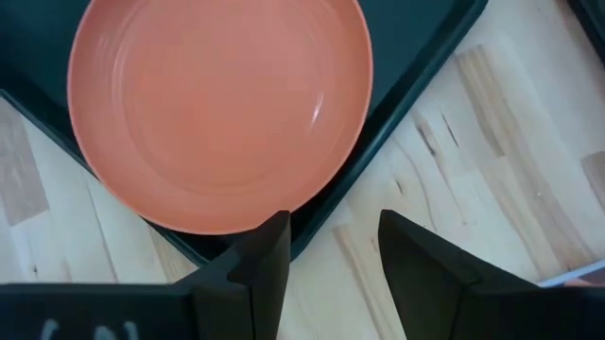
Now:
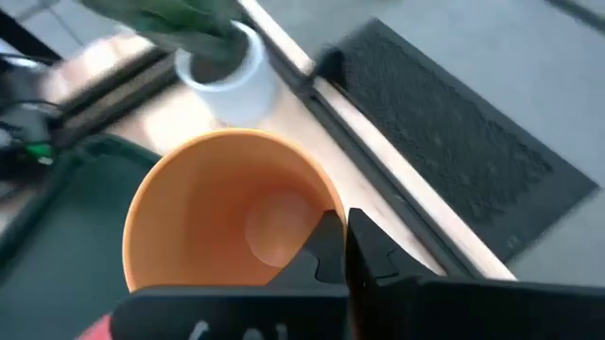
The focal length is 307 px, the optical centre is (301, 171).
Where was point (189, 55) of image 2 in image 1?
out of view
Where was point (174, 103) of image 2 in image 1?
out of view
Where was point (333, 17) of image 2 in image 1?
out of view
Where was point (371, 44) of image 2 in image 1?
out of view
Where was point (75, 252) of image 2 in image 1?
out of view
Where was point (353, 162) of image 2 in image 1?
out of view
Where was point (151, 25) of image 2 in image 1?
out of view
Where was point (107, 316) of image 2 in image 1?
on the gripper
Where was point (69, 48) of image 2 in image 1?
out of view
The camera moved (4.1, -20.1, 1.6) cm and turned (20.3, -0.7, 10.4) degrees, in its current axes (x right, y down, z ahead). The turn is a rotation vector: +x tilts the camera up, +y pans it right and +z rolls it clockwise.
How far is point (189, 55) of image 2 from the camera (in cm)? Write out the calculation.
In image 1: out of view, so can't triangulate
Depth by eye ≈ 35.3 cm
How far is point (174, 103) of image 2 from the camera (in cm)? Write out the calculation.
In image 1: out of view, so can't triangulate
Depth by eye ≈ 42.7 cm
